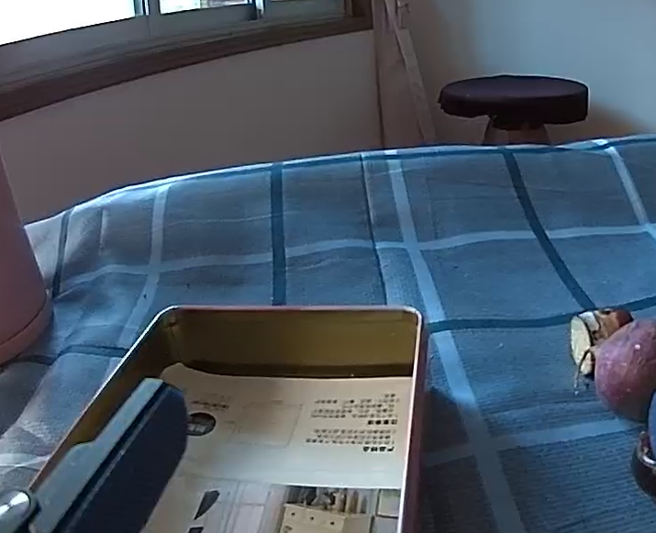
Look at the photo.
* **3D dist the spot at pixel (96,349) to the spot at pixel (293,8):** 1875 millimeters
* **true distance the spot at pixel (45,248) to the spot at pixel (640,440):** 492 millimeters
* **measured depth of the spot at pixel (285,394):** 304 millimeters
* **the spot at pixel (173,514) depth estimate:** 231 millimeters
* **depth separation the spot at pixel (45,248) to the spot at pixel (293,8):** 1457 millimeters
* **the spot at pixel (640,440) camera depth:** 206 millimeters
